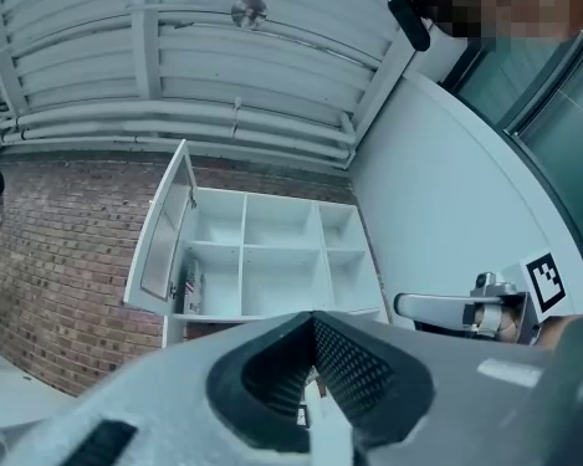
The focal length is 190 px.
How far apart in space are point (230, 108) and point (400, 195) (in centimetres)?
136.2

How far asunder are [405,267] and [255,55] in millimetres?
1916

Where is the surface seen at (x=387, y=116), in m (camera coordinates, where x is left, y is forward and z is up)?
(-0.793, 1.284, 0.977)

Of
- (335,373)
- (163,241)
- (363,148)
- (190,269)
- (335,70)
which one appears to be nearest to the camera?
(335,373)

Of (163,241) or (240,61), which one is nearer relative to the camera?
(163,241)

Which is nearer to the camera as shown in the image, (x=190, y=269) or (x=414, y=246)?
(x=190, y=269)

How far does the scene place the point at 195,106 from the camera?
3.516 ft

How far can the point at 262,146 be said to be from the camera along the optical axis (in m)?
1.444

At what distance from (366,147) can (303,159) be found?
0.616 metres

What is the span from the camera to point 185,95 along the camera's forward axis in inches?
50.08

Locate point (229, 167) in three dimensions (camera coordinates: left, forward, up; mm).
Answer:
(523, 1475, 545)

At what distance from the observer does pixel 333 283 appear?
1.114m

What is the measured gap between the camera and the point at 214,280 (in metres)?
0.968

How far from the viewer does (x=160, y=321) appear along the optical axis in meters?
0.833

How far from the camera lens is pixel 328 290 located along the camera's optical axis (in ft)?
2.841

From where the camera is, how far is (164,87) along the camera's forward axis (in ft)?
3.841

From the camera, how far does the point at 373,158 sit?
148.5 cm

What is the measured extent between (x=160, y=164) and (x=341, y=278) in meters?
1.620

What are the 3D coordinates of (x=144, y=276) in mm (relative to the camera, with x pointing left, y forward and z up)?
(432, 475, -132)

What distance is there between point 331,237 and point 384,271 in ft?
1.695

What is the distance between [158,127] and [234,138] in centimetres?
59.8

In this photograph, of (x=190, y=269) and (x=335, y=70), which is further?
(x=335, y=70)

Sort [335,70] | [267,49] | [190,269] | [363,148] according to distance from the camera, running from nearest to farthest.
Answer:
[190,269]
[267,49]
[335,70]
[363,148]
